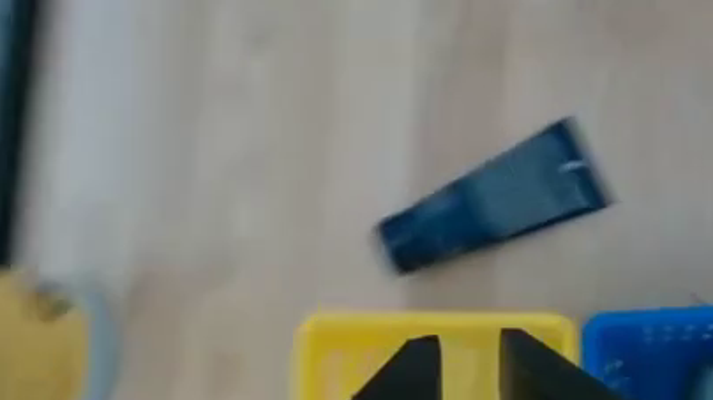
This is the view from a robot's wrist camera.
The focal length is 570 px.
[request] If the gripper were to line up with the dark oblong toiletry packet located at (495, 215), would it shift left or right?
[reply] Right, I think.
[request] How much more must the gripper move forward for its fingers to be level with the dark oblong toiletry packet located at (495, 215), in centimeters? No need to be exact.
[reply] Estimated 15 cm.
